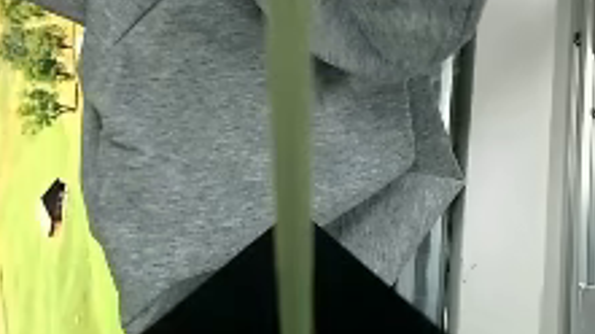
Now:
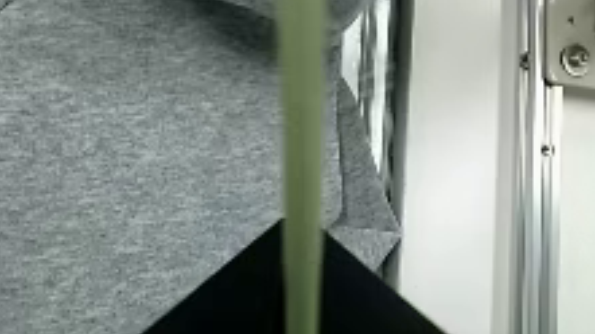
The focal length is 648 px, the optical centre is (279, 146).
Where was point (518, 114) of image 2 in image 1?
[570, 85]
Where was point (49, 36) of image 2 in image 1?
[200, 14]
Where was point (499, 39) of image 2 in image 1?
[554, 20]
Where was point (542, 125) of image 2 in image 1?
[591, 92]
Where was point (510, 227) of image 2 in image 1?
[560, 182]
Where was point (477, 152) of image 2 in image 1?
[533, 117]
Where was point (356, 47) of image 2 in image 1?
hidden
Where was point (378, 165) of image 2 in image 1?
[446, 126]
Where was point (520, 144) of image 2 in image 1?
[571, 111]
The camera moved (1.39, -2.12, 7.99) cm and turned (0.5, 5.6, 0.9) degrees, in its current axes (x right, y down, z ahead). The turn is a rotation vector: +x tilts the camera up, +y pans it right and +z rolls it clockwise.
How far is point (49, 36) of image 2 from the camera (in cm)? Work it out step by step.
Same point in image 1: (200, 14)
Lens distortion: small
Corrected for the turn = (200, 14) rotated by (-0.5, -5.6, -0.9) degrees = (133, 19)
Disparity in x = 133 − 49 = 84 px
Pixels from centre = 133 − 279 = -146 px
Depth = (focal length × move right − pixels from centre × move ahead) / disparity = (648 × 1.39 − (-146) × 7.99) / 84 = (900.72 − (-1166.54)) / 84 = 2067.26 / 84 = 24.6 cm
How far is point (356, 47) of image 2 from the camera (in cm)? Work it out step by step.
Same point in image 1: hidden, so can't triangulate
Depth ≈ 36.3 cm
